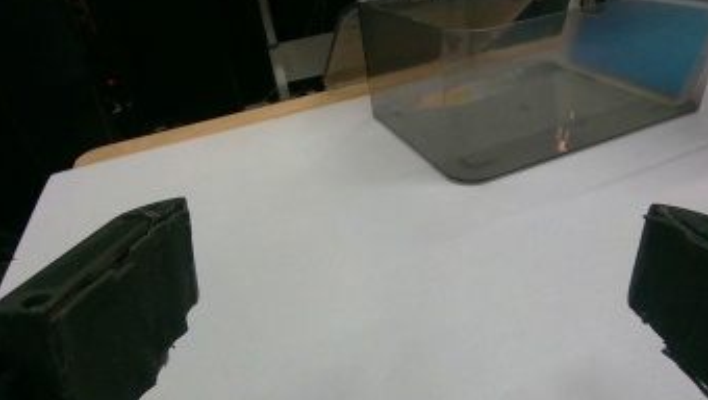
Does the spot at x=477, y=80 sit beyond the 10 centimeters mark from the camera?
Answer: yep
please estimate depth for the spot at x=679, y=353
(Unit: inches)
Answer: Close to 3.1 inches.
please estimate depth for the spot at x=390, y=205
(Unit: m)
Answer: Its depth is about 0.290 meters.
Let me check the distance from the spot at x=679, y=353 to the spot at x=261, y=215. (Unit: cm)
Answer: I get 25.2 centimeters.
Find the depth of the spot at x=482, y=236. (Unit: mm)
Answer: Roughly 250 millimeters.
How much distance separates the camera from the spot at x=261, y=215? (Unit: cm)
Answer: It's roughly 30.0 centimeters from the lens.
